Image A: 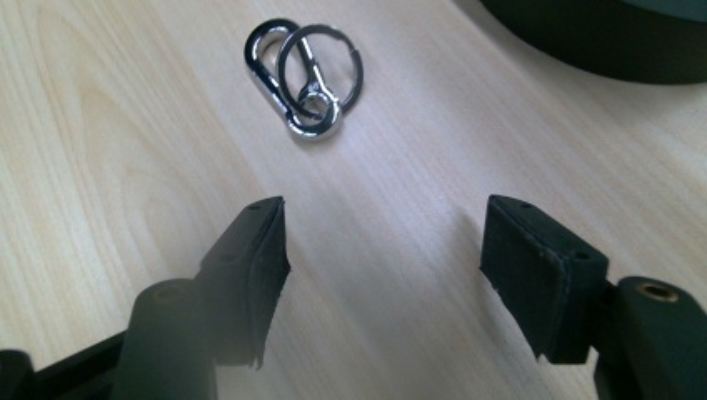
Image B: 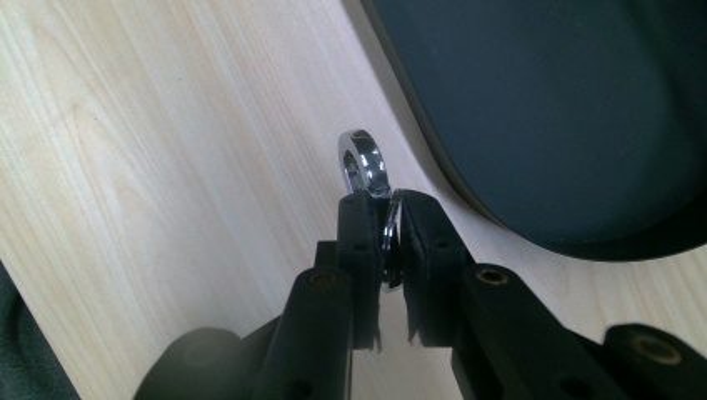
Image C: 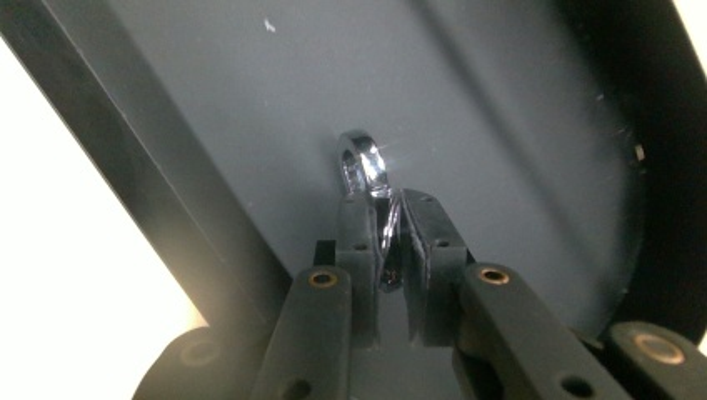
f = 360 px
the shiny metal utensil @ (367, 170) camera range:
10 centimetres
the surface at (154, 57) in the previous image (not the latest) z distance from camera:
17 centimetres
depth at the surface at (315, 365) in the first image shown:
11 centimetres
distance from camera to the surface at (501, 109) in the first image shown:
12 centimetres
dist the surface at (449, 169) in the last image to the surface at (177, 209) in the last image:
9 centimetres
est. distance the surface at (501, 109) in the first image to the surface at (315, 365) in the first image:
10 centimetres
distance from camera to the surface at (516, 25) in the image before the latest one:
16 centimetres
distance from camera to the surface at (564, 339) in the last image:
6 centimetres
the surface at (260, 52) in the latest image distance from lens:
12 centimetres
